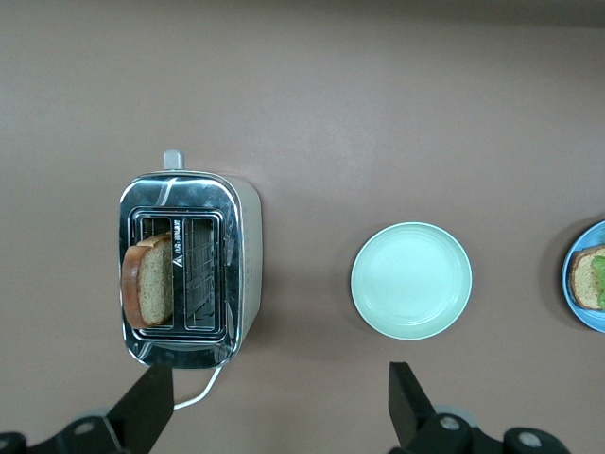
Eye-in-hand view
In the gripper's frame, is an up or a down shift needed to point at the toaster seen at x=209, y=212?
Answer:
Up.
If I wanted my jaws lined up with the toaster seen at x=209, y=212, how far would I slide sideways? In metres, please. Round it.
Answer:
Left: 0.10 metres.
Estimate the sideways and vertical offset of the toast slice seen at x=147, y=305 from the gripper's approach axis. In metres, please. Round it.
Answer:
Left: 0.17 metres / down: 0.05 metres.
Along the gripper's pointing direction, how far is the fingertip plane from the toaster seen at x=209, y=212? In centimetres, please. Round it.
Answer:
28 centimetres.
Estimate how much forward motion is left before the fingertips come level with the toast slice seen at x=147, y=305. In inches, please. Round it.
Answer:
10 inches.
